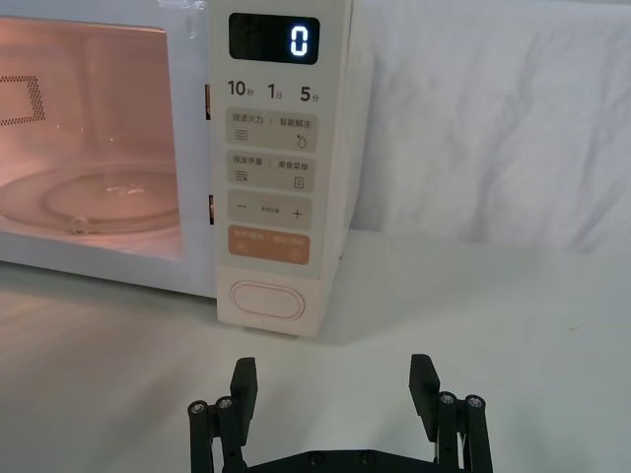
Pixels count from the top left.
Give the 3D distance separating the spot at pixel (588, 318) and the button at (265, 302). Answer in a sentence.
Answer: The button at (265, 302) lies at a distance from the spot at pixel (588, 318) of about 32.1 cm.
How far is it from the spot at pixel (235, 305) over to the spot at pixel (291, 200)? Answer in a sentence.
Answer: The distance from the spot at pixel (235, 305) to the spot at pixel (291, 200) is 10.0 cm.
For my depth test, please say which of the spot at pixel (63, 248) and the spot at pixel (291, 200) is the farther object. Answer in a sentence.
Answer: Of the spot at pixel (63, 248) and the spot at pixel (291, 200), the more distant from the viewpoint is the spot at pixel (63, 248).
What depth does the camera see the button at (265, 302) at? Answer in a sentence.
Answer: The distance between the lens and the button at (265, 302) is 29.3 cm.
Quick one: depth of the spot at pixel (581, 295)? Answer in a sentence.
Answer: The photo places the spot at pixel (581, 295) at a depth of 42.1 cm.
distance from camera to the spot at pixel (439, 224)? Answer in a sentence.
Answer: Along the camera's viewing axis, the spot at pixel (439, 224) is 60.3 cm out.
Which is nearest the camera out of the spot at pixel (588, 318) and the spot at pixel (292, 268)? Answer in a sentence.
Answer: Comparing the spot at pixel (588, 318) and the spot at pixel (292, 268), the smaller distance from the camera belongs to the spot at pixel (292, 268).
